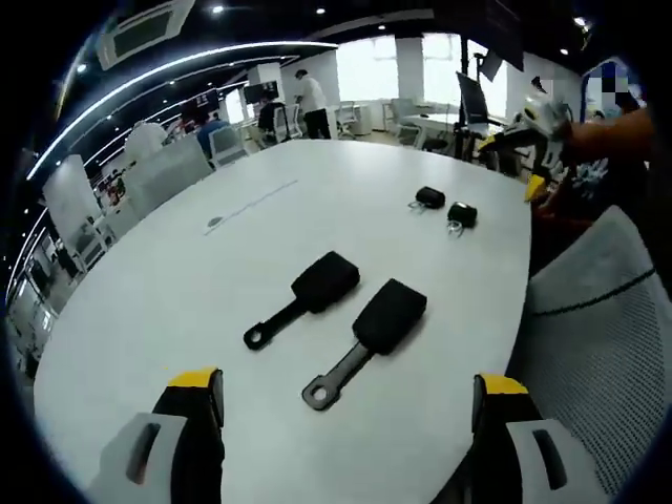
What is the distance between the camera and the spot at pixel (454, 391)?
Roughly 6.8 inches.
The spot at pixel (432, 244) or the spot at pixel (468, 327): which one is nearer the camera?
The spot at pixel (468, 327) is the nearer one.
Distance of the spot at pixel (351, 81) from the lens?
Estimated at 130.0 inches.
distance from camera to the spot at pixel (512, 255)?
It's about 10.7 inches away.
